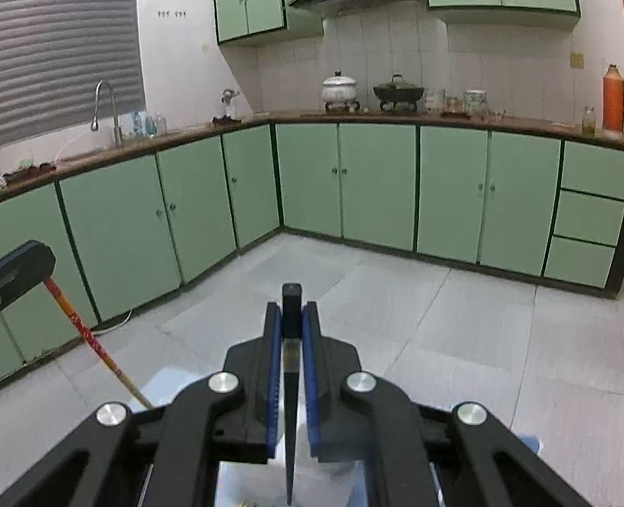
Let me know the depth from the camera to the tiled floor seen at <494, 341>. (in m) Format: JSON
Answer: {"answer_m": 1.29}
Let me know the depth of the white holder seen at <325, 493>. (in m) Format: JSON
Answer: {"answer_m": 0.31}
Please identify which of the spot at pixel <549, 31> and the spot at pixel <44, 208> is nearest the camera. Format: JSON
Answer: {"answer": "spot at pixel <44, 208>"}
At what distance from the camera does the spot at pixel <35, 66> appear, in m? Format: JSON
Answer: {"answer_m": 1.26}
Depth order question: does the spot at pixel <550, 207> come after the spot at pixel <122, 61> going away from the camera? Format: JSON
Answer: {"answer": false}
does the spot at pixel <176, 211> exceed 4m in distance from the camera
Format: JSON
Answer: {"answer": false}
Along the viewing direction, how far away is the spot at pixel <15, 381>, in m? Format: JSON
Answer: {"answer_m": 1.09}
